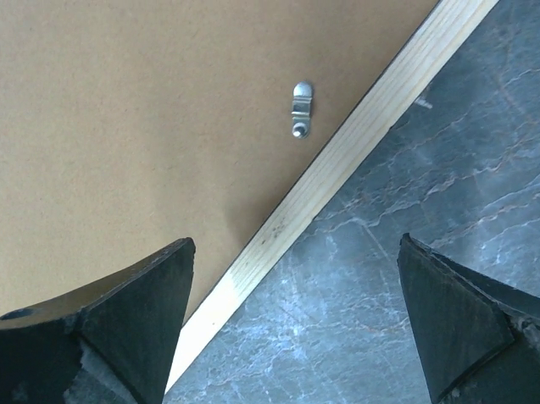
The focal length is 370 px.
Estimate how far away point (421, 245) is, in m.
0.130
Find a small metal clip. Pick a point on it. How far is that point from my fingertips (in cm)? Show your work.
Where the fingertips would meet: at (295, 246), depth ~ 15.0 cm
Small metal clip: at (303, 110), depth ~ 15.9 cm
Ahead = object depth - fingertip depth = 15.9 - 15.0 = 0.9 cm
Right of the fingertips ~ 0.4 cm
Down from the fingertips ~ -5.7 cm
Straight-line distance = sqrt(ahead**2 + right**2 + down**2) = sqrt(0.9**2 + 0.4**2 + (-5.7)**2) = 5.8 cm
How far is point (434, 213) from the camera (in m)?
0.160
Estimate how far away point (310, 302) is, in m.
0.182
